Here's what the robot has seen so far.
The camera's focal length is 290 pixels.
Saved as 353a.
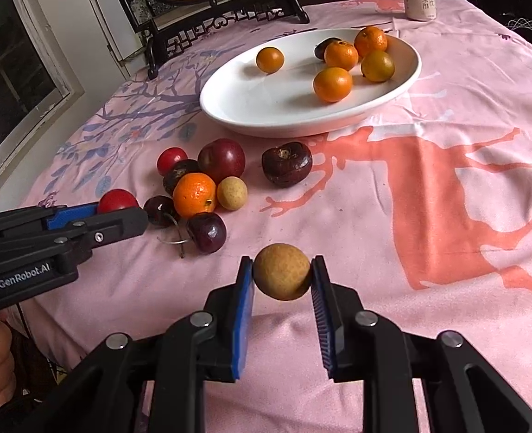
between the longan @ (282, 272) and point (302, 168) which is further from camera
Point (302, 168).
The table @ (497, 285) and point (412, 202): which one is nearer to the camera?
The table @ (497, 285).
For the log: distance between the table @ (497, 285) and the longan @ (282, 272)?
11.4 cm.
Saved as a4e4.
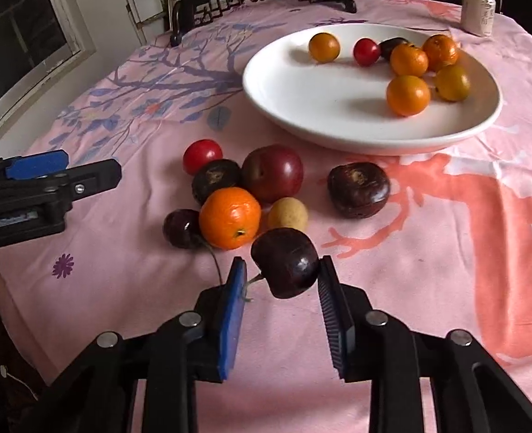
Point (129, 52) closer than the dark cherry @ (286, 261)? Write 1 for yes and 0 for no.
0
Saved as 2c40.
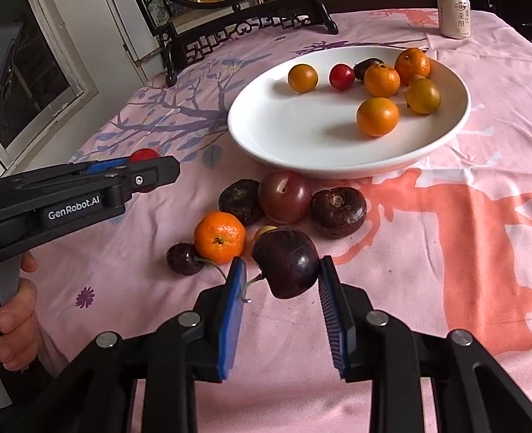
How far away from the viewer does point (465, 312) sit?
13.4 cm.
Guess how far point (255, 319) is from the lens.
18.1 cm.
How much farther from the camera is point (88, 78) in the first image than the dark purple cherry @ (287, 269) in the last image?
105.3 cm.
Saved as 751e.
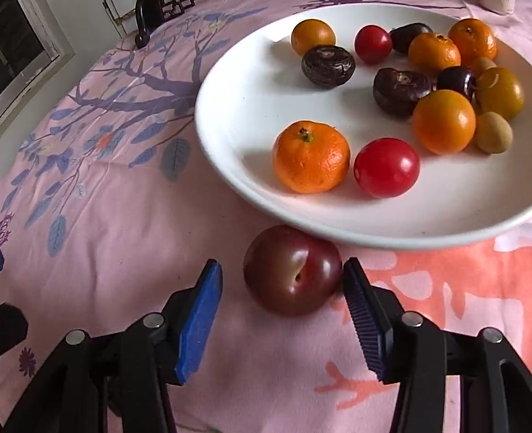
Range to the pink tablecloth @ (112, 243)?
17.8 cm.
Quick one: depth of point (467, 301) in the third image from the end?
12.7 cm.
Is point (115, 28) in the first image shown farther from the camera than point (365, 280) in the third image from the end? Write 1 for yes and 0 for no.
1
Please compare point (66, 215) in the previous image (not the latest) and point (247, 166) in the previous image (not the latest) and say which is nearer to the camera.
Point (66, 215) in the previous image (not the latest).
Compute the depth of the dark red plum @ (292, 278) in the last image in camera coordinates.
10.4 cm.
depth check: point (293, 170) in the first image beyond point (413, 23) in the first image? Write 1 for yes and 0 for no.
0
